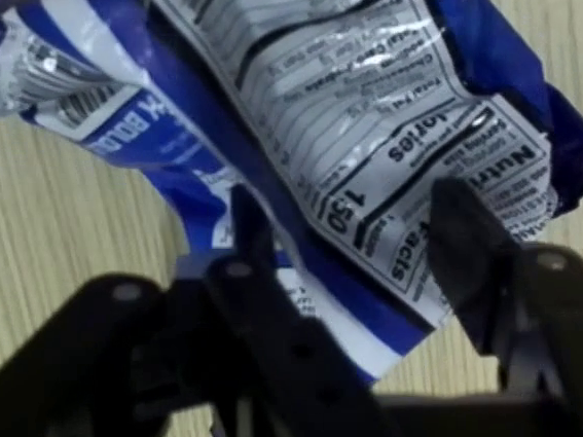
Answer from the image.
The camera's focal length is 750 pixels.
[request] Please tell me the depth of the blue snack packet near (312, 66) as seen from the camera. (Unit: mm) Roughly is fine. Write numbers in words.
[reply] one hundred forty-nine millimetres
[request] Please tell me the depth of point (36, 354) as seen from the camera. (Unit: mm) Roughly is fine. Write numbers in words.
[reply] one hundred four millimetres
[request] Please tell me the depth of point (351, 182) as seen from the camera. (Unit: mm) Roughly is fine. Write numbers in words.
[reply] one hundred fifty-nine millimetres
[request] Please tell me the depth of point (431, 213) as seen from the camera. (Unit: mm) Roughly is fine. Write numbers in words.
[reply] one hundred sixty-eight millimetres
[request] Please tell me the depth of point (53, 117) as seen from the camera. (Unit: mm) Roughly is fine. Write numbers in words.
[reply] one hundred fifty-three millimetres
[request] Please tell me the depth of point (184, 27) as seen from the camera. (Unit: mm) Roughly is fine. Write numbers in words.
[reply] one hundred thirty-nine millimetres
